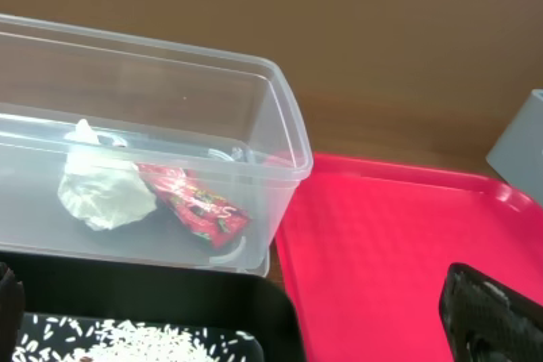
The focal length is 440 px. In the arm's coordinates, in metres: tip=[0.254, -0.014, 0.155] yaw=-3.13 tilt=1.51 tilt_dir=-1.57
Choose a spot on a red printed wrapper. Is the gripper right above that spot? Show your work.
Red printed wrapper: at (214, 219)
Going straight down, the gripper lands: below the image
Gap right in the image ≈ 0.011 m
Gap up in the image ≈ 0.150 m
Image right, in the arm's axes = (cos(yaw), sin(yaw)) = (cos(-3.13), sin(-3.13)) = (-1.000, -0.012)
Image up, in the arm's axes = (-sin(yaw), cos(yaw)) = (0.012, -1.000)
Move = gap right · image right + gap up · image up = 0.011 · (-1.000, -0.012) + 0.150 · (0.012, -1.000) = (-0.009, -0.150) m
Goal = tip + move = (0.254, -0.014) + (-0.009, -0.150) = (0.245, -0.164) m
Length of the move = √((-0.009)² + (-0.150)²) = 0.150 m
Lined up (within 0.02 m)? 0.150 ≥ 0.02, so no
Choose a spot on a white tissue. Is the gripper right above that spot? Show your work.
White tissue: at (106, 196)
Going straight down, the gripper lands: below the image
Gap right in the image ≈ -0.058 m
Gap up in the image ≈ 0.146 m
Image right, in the arm's axes = (cos(yaw), sin(yaw)) = (cos(-3.13), sin(-3.13)) = (-1.000, -0.012)
Image up, in the arm's axes = (-sin(yaw), cos(yaw)) = (0.012, -1.000)
Move = gap right · image right + gap up · image up = -0.058 · (-1.000, -0.012) + 0.146 · (0.012, -1.000) = (0.060, -0.145) m
Goal = tip + move = (0.254, -0.014) + (0.060, -0.145) = (0.314, -0.159) m
Length of the move = √(0.060² + (-0.145)²) = 0.157 m
Lined up (within 0.02 m)? 0.157 ≥ 0.02, so no
